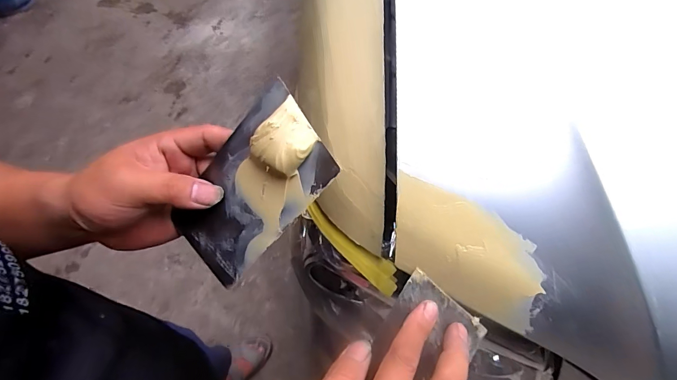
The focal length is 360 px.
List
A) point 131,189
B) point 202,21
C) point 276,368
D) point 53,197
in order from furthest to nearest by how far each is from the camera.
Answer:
point 202,21
point 276,368
point 53,197
point 131,189

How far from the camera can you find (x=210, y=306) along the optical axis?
133.7 cm

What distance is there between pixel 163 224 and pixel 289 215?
10.6cm

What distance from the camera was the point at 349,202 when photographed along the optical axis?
30.0cm

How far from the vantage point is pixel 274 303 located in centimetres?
141.7

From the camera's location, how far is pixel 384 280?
320mm

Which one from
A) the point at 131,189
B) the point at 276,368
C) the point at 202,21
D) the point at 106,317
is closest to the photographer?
the point at 131,189

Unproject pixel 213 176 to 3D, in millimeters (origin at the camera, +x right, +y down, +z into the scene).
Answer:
(-91, -10, 266)

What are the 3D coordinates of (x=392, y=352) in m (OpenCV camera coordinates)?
(0.036, 0.107, 0.241)

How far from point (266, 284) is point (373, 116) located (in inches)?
46.19

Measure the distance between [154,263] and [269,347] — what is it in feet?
1.76

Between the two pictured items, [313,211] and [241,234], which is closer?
[241,234]

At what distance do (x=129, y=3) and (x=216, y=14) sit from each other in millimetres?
543

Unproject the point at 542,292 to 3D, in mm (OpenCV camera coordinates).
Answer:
(141, 71, 246)

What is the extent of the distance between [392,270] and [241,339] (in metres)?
1.09

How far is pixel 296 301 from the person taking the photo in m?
1.43

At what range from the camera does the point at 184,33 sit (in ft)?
7.27

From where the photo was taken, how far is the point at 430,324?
0.25 meters

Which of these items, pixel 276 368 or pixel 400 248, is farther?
pixel 276 368

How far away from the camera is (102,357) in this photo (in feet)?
0.90

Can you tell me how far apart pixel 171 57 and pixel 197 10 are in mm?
527

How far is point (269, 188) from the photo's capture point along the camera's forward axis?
244 mm

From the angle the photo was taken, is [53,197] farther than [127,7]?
No
